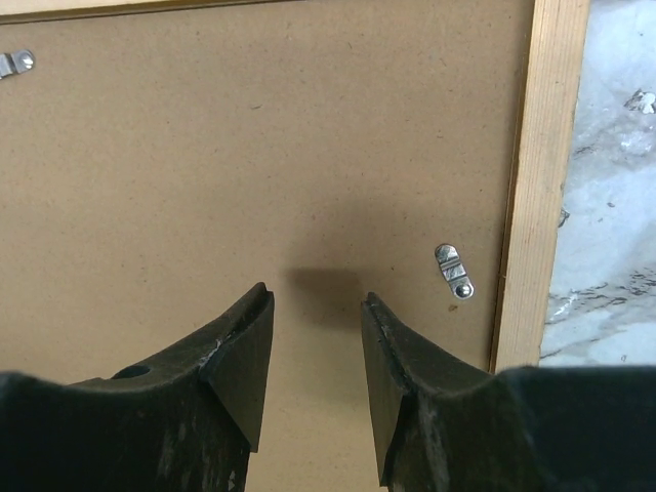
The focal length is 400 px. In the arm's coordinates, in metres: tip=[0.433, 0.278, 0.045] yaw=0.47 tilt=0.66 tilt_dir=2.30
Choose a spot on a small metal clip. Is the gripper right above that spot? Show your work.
Small metal clip: pixel (447, 256)
Where the gripper would land: (324, 288)
Gap right in the image ≈ 0.048 m
Gap up in the image ≈ 0.015 m
Image right, in the arm's axes = (cos(yaw), sin(yaw)) = (cos(0.47), sin(0.47)) = (0.892, 0.453)
Image up, in the arm's axes = (-sin(yaw), cos(yaw)) = (-0.453, 0.892)
Move = gap right × image right + gap up × image up = 0.048 × (0.892, 0.453) + 0.015 × (-0.453, 0.892) = (0.036, 0.035) m
Target = tip + move = (0.433, 0.278) + (0.036, 0.035) = (0.469, 0.313) m
Distance to move = √(0.036² + 0.035²) = 0.050 m
Lined up (within 0.02 m)? 0.050 ≥ 0.02, so no
